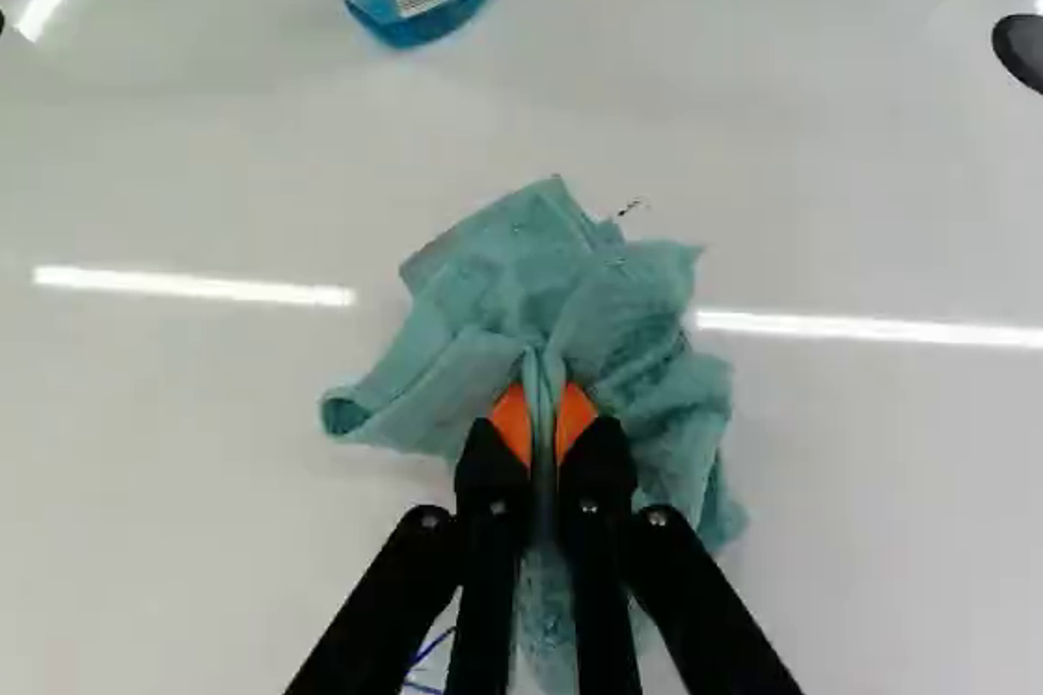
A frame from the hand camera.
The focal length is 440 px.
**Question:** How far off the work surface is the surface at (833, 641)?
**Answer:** Its height is 0.0 in.

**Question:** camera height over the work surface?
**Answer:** It's 8.6 in up.

